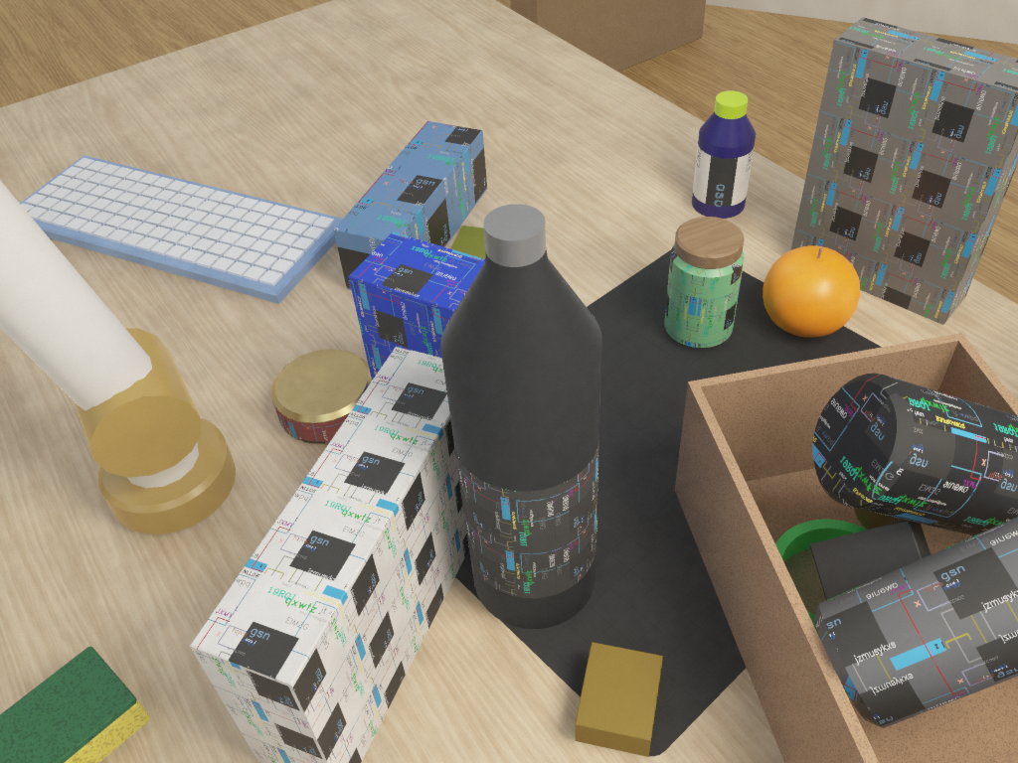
Operator: How far do you reckon the bottle at (526, 426) is from the keyboard at (183, 227) in cm? Number only.
Robot: 61.7
Operator: what depth is the bottle at (526, 426) at
(Unit: cm) Number only.
Robot: 49.6
Operator: Compared to the keyboard at (183, 227), how much farther from the lens is the surface at (309, 10) in cm? Number only.
Robot: 38.9
Operator: How far off is the box at (345, 577) from whoever took this picture in cm? Number only.
Robot: 50.9
Operator: Taking the surface at (845, 486) as the closer one, how much farther is the surface at (890, 171) in cm? Number only.
Robot: 25.2
Operator: Please compare the surface at (54, 224) and the surface at (821, 73) and say which is nearer to the camera.
Robot: surface at (54, 224)
Operator: Depth reading at the surface at (931, 659) in cm? Number only.
Robot: 46.6
Operator: Find the depth of the surface at (502, 451). (Unit: cm) Number only.
Robot: 51.4
